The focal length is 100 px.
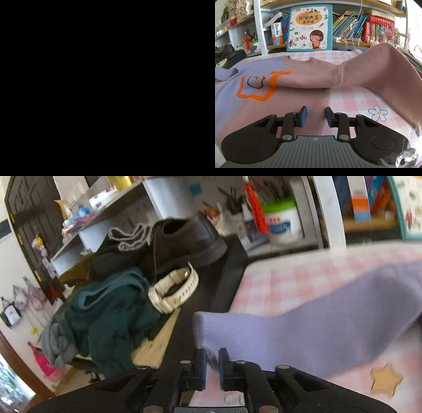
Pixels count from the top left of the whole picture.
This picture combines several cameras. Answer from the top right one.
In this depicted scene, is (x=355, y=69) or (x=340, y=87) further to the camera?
(x=340, y=87)

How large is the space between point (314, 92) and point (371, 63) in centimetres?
13.0

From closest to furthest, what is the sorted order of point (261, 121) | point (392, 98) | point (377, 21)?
point (261, 121) → point (392, 98) → point (377, 21)

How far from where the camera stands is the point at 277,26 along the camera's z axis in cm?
46.3

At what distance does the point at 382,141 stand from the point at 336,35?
579mm

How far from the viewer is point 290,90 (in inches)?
8.02

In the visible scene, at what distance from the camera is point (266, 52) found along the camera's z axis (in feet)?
1.752

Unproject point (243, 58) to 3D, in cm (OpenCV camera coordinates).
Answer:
(-54.3, -21.2, 55.9)

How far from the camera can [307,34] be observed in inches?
17.86

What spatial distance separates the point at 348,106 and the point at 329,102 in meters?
0.040

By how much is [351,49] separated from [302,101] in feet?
1.469

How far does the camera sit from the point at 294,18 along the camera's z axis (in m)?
0.438

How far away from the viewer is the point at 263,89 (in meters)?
0.217

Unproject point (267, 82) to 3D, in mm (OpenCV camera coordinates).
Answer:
(-112, -8, 211)

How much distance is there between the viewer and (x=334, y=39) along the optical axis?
47.0 cm

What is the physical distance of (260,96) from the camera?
0.199m
